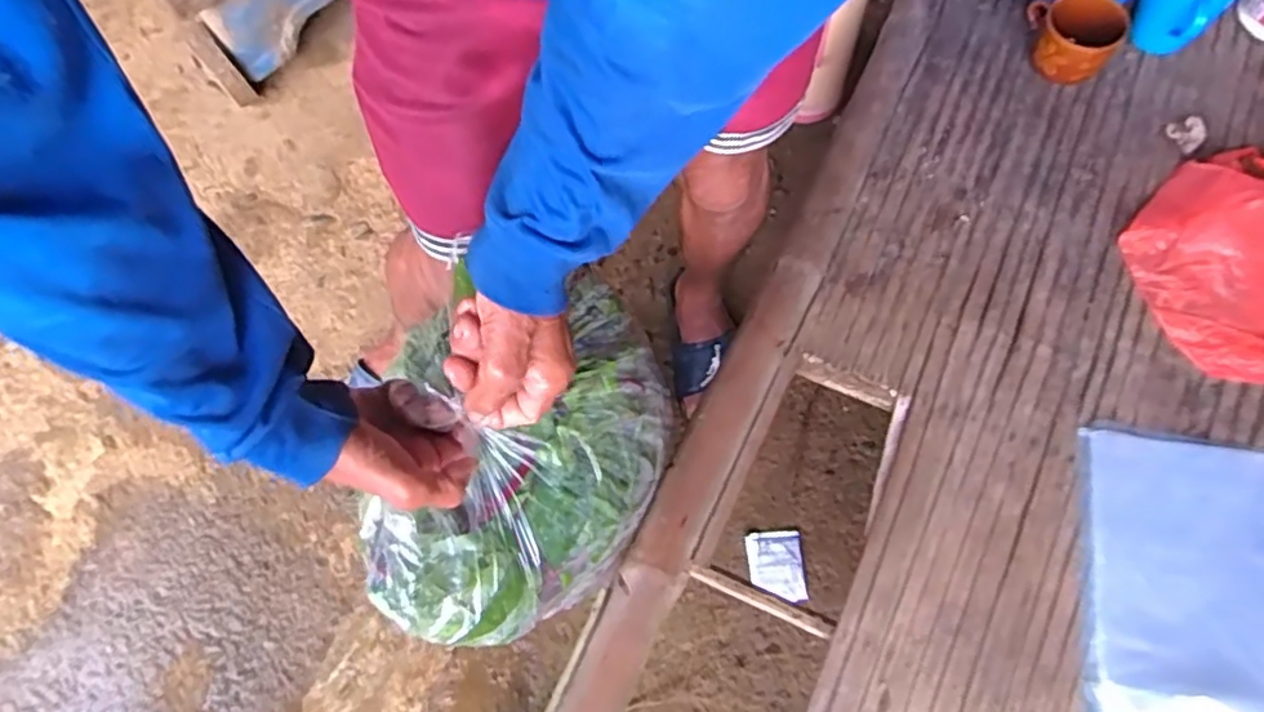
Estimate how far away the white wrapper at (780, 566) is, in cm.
100.5
